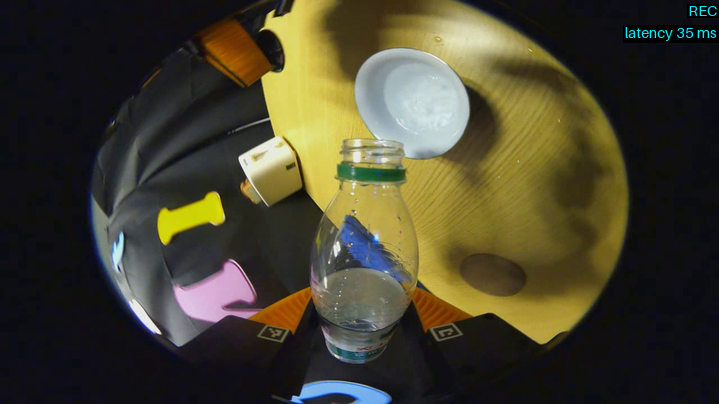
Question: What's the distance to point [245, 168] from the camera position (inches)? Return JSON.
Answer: {"value_in": 14.7}

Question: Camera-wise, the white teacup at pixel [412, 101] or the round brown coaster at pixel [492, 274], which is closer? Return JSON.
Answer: {"value": "white teacup"}

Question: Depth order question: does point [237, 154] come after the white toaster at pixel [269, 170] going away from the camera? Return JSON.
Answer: {"value": true}

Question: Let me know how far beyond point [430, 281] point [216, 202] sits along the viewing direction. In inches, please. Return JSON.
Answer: {"value_in": 5.1}

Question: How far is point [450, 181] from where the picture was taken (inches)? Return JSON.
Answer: {"value_in": 6.7}

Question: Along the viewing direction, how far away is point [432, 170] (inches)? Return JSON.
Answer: {"value_in": 7.2}

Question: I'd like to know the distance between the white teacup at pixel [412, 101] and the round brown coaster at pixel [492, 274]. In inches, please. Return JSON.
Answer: {"value_in": 10.2}

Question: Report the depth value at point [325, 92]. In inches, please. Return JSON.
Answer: {"value_in": 8.4}

